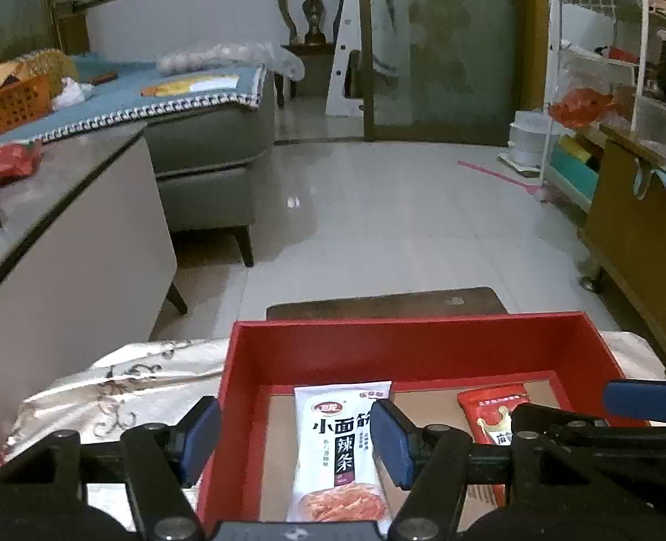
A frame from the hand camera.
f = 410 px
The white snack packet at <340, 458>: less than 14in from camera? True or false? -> true
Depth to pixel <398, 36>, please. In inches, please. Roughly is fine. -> 62in
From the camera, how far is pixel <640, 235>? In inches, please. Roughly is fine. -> 25in
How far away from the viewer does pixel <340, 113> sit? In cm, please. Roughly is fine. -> 213cm
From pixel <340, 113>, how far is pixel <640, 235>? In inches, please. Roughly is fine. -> 70in
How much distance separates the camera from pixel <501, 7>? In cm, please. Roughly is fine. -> 142cm
